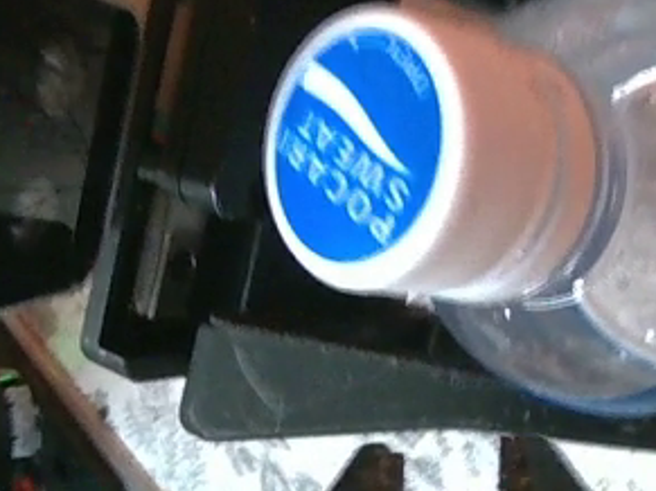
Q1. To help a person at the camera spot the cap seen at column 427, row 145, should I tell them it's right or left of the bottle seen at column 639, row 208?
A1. left

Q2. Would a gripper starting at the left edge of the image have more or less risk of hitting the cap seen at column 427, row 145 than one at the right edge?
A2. less

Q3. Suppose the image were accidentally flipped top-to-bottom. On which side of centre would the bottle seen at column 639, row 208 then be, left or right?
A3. right

